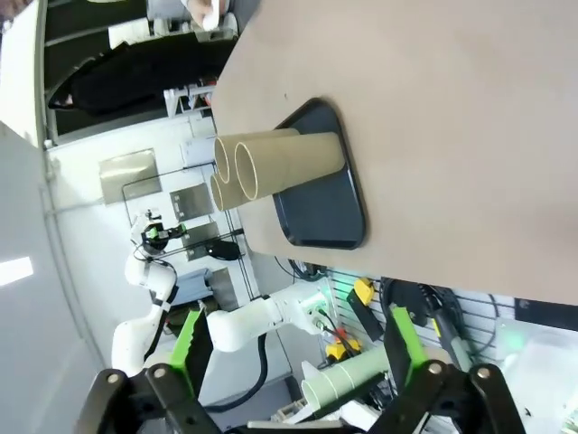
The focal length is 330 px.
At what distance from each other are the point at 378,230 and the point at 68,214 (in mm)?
4451

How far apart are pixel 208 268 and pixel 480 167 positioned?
4.252 meters

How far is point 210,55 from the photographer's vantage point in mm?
2185

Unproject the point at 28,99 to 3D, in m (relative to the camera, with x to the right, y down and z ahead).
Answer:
(-3.588, -1.763, 3.201)

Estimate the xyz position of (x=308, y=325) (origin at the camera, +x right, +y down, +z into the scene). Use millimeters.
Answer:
(57, 313, 1030)

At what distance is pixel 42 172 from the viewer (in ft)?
11.479

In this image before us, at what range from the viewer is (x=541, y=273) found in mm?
257

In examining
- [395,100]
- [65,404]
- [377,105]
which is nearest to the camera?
[395,100]

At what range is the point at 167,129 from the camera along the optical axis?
416.7cm

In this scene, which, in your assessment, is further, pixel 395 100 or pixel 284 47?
pixel 284 47

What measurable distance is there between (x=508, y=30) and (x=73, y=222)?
15.284 ft

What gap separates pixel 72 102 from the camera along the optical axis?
6.548 feet

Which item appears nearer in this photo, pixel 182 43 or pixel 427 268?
pixel 427 268

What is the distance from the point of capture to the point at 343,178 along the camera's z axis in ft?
1.733

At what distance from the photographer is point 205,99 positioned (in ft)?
11.102

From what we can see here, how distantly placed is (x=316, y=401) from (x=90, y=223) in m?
4.148

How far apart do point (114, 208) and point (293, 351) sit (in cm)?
303.8

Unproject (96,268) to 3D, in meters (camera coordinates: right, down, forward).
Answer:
(-2.563, 0.517, 3.793)

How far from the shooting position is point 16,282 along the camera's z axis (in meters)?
2.364

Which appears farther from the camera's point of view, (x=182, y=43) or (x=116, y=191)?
(x=116, y=191)

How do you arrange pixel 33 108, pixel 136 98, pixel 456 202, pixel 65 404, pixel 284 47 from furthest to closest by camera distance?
pixel 33 108
pixel 65 404
pixel 136 98
pixel 284 47
pixel 456 202

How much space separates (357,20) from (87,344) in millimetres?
4503

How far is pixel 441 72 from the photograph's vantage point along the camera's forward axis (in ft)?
0.992
